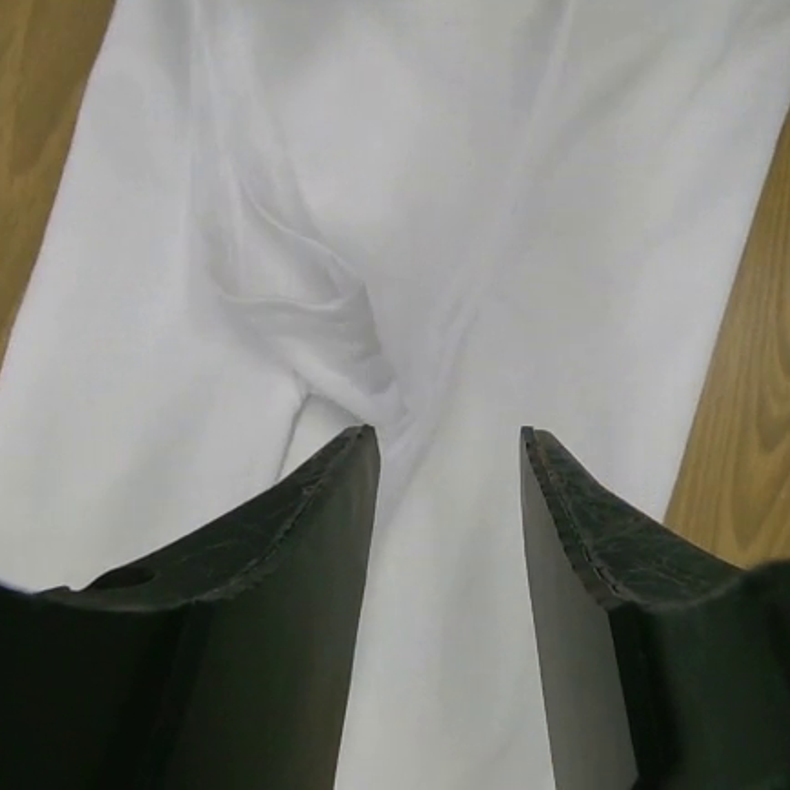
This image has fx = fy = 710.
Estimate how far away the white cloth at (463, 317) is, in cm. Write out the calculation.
True size ~ 23.4 cm
Edge pixels: (61, 180), (695, 397)
Apparent size = sqrt((695 - 61)**2 + (397 - 180)**2) = 670 px
Distance = focal length * true size / apparent size = 710 * 23.4 / 670 = 24.8 cm
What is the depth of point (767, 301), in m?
0.263
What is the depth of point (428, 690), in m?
0.241
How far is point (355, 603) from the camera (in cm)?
12.4
